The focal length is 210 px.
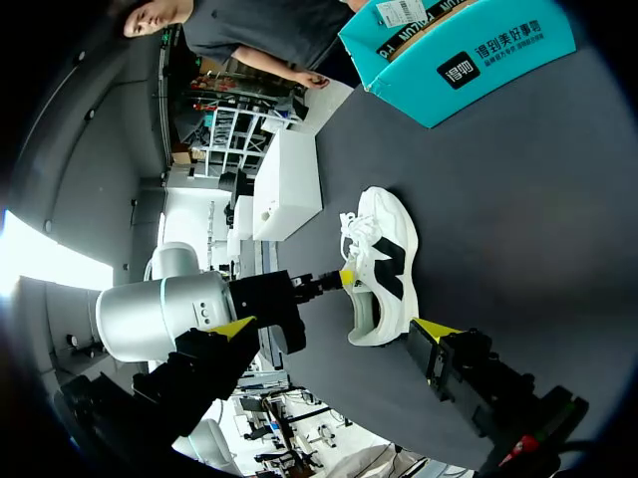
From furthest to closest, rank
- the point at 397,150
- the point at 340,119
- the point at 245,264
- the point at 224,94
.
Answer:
the point at 224,94 → the point at 245,264 → the point at 340,119 → the point at 397,150

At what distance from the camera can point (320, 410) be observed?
1.54 metres

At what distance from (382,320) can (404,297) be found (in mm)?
54

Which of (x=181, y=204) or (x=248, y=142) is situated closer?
(x=248, y=142)

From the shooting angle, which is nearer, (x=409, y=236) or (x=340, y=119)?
(x=409, y=236)

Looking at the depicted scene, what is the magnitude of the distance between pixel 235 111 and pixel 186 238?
3.01 meters

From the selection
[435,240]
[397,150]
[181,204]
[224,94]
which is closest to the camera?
[435,240]

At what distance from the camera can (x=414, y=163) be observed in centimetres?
35.2

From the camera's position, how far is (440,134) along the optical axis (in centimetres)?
29.7

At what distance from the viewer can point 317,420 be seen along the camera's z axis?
91.43 inches

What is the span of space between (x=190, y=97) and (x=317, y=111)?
206.1cm

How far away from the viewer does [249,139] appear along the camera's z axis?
140.95 inches

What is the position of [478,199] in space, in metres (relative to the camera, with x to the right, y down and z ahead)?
(0.212, -0.067, 0.251)

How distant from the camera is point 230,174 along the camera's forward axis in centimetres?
406.3

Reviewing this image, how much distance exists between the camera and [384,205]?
35.4cm

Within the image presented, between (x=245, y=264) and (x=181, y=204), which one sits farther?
(x=181, y=204)

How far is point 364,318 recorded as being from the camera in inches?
14.33

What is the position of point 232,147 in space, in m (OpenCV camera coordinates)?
(-2.088, -2.009, 3.624)

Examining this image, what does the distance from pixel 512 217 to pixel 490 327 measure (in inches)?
6.19

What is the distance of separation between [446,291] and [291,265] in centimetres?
65.6

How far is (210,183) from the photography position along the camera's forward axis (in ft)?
14.05

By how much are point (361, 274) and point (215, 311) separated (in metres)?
0.21

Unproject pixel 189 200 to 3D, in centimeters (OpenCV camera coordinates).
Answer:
(-345.3, -106.8, 408.0)
